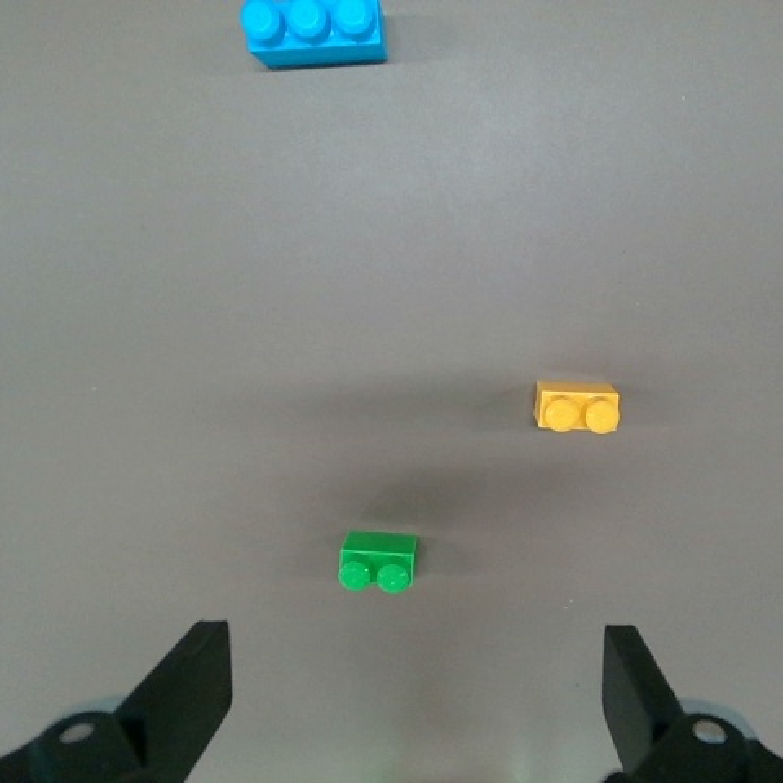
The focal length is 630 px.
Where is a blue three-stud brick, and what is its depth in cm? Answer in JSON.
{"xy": [294, 33], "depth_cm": 43.6}
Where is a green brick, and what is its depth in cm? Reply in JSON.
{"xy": [374, 558], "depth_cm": 53.1}
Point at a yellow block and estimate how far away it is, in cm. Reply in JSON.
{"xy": [565, 406], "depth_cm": 49.2}
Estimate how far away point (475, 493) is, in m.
0.556
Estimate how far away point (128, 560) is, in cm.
57.1
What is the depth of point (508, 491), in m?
0.556
